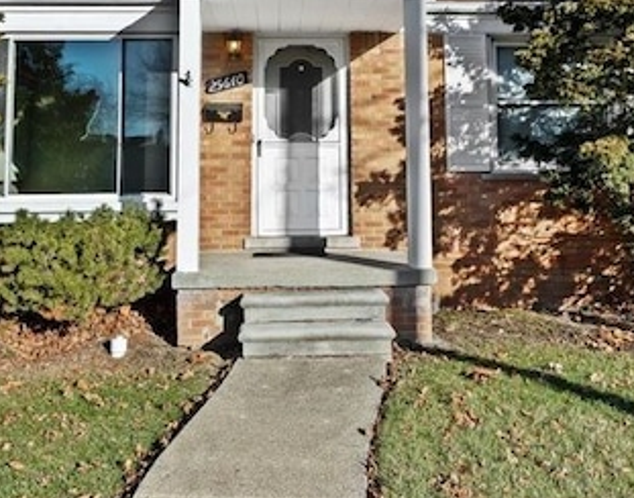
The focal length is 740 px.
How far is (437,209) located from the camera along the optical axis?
27.6 feet

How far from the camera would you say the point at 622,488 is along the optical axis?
403 cm

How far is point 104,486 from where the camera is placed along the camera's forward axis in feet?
13.0

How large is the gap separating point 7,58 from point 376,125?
4196mm

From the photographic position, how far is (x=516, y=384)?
5.69 meters

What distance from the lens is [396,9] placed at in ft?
24.7

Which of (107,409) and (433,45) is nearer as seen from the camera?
(107,409)

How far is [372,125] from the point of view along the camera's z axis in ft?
28.4

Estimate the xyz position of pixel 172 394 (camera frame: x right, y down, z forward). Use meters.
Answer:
(-1.05, 1.04, 5.49)

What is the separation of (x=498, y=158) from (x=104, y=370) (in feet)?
16.1

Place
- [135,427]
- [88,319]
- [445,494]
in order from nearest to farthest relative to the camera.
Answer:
[445,494]
[135,427]
[88,319]

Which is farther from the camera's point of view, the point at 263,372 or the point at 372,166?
the point at 372,166

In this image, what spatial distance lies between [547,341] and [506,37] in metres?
3.48

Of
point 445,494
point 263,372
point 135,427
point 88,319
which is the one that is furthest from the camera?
point 88,319

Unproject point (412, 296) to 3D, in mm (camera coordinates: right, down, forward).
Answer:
(852, 409, 6882)

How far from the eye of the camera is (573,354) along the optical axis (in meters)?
6.58

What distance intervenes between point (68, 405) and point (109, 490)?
1452mm

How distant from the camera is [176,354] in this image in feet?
21.5

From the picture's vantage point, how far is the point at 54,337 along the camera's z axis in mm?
6901

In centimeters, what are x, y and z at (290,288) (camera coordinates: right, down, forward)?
(-24, 34, 670)

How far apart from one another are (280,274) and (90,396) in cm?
228

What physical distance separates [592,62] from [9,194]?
19.7ft

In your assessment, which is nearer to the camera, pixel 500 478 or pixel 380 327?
pixel 500 478
